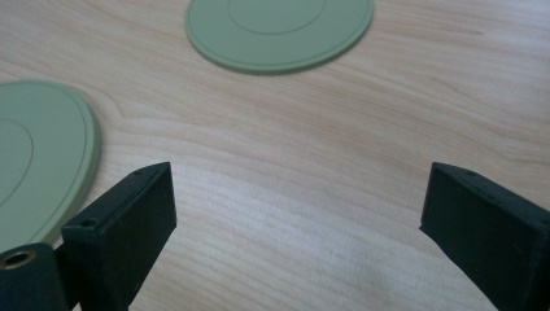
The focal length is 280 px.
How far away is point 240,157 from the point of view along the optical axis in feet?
0.573

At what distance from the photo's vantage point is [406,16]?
8.86 inches

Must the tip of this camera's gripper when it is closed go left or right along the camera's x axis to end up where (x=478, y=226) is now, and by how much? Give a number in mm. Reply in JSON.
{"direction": "right", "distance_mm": 45}

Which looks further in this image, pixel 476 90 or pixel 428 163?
pixel 476 90

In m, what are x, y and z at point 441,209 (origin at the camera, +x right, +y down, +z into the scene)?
(0.051, 0.017, 0.086)

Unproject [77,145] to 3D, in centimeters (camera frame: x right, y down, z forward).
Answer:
(-12.5, -0.6, 17.8)

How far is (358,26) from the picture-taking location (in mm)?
221

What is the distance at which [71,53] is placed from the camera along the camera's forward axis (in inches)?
9.42

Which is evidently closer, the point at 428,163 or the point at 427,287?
the point at 427,287

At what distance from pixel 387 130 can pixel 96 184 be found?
184 mm

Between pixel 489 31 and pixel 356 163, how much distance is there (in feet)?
0.507

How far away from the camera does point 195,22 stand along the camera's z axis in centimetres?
24.0

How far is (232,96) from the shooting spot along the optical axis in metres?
0.199

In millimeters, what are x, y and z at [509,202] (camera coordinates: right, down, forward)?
(57, 12, 68)

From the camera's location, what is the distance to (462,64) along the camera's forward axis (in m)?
0.196

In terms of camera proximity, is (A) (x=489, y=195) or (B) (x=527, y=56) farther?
(B) (x=527, y=56)

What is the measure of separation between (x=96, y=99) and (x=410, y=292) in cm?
23.8

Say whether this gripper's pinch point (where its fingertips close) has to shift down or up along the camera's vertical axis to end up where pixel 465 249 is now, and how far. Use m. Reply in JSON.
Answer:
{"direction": "down", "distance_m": 0.020}

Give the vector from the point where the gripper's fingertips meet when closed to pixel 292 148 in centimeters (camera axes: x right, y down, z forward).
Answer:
(0.2, -1.1, 6.2)

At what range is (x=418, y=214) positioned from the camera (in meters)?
0.149

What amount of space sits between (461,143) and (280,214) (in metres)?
0.115

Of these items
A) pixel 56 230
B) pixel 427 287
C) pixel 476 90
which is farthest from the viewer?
pixel 476 90

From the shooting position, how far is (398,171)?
16.1 cm

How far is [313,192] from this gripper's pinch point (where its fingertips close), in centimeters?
5.1

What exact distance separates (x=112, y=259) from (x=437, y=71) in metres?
0.215

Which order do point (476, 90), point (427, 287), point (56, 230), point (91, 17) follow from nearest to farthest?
point (427, 287) → point (56, 230) → point (476, 90) → point (91, 17)

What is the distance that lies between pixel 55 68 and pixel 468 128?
0.312 metres
